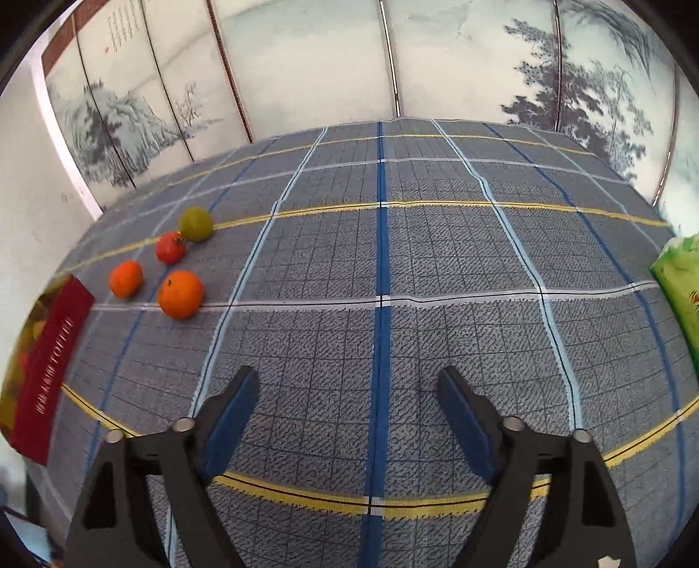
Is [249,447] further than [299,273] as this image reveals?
No

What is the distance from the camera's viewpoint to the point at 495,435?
6.3cm

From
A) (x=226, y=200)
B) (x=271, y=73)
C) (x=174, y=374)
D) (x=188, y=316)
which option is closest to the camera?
(x=174, y=374)

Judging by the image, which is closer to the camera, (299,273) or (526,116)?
(299,273)

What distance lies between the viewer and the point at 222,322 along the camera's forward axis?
6.70 inches

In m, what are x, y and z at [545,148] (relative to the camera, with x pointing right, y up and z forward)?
(0.326, 0.246, 0.303)

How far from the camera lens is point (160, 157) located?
0.980m

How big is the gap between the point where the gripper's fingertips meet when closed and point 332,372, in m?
0.011

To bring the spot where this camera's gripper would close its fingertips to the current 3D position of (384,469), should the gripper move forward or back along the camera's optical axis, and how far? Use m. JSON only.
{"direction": "back", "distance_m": 0.030}

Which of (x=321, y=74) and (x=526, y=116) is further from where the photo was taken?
(x=321, y=74)

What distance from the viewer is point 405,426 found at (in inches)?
4.35

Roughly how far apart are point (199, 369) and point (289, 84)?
0.845 metres

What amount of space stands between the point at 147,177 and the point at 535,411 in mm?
1699

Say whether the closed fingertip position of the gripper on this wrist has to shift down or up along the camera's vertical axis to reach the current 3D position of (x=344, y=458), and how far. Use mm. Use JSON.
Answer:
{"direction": "down", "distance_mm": 36}

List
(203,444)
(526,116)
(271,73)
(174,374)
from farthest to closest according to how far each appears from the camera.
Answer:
(271,73) > (526,116) > (174,374) > (203,444)

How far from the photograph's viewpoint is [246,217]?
0.259 m

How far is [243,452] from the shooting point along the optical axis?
0.111 m

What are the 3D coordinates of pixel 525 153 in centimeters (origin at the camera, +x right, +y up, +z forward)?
(25.7, 20.8, 28.6)

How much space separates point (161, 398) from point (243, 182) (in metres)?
0.301

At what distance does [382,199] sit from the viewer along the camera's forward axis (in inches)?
9.23

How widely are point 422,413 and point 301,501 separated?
0.069 meters

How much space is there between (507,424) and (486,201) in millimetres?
209

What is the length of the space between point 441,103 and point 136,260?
2.694 feet

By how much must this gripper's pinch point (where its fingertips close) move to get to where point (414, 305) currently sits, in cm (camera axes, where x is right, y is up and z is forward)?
(3.7, 3.2, 2.4)

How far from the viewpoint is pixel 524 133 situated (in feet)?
1.165

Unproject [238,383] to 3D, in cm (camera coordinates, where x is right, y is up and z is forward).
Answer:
(-4.1, -3.3, 9.2)

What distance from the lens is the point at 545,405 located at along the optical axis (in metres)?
0.098
